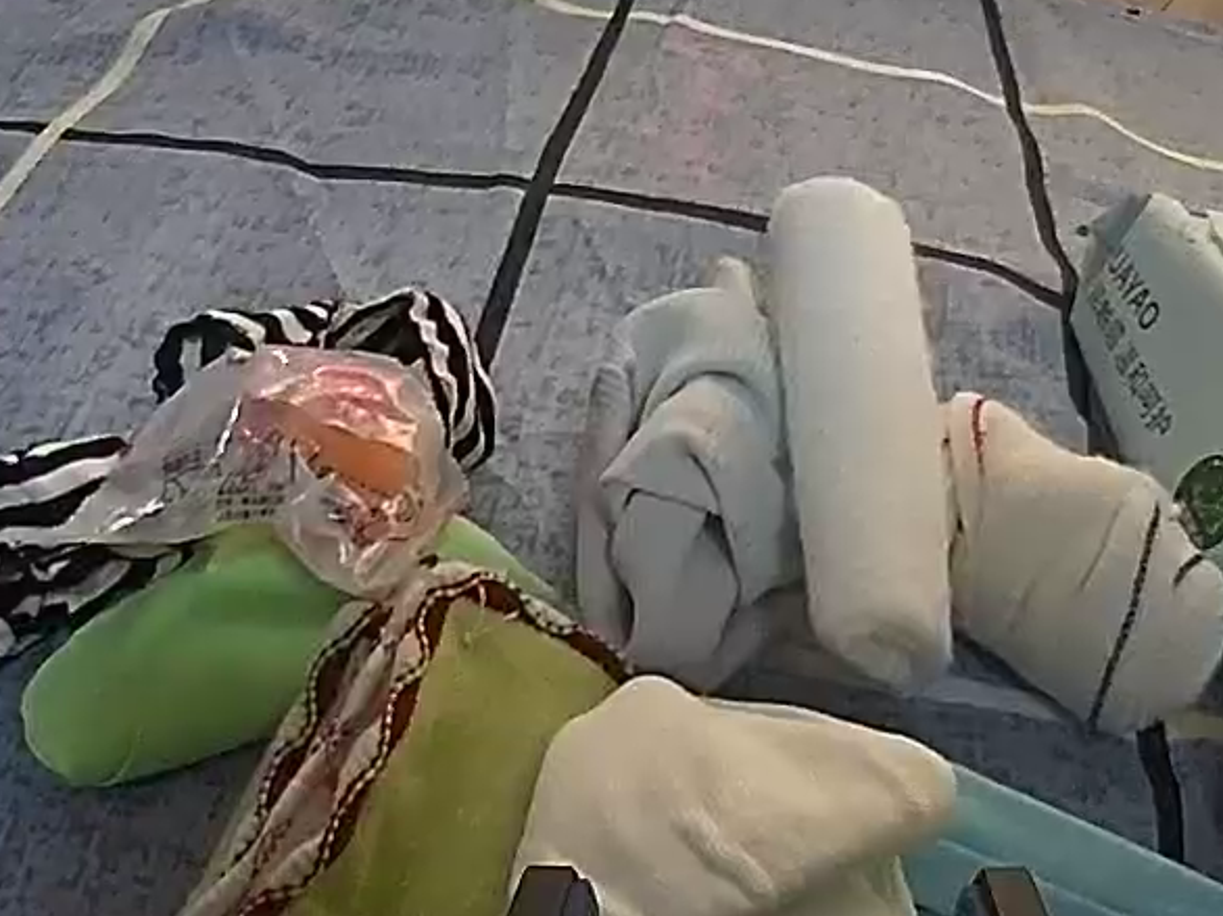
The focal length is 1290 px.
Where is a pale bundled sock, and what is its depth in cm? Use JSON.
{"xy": [1080, 579], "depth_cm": 24.9}
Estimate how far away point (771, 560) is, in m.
0.24
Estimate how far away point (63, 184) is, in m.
0.33
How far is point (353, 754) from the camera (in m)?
0.18
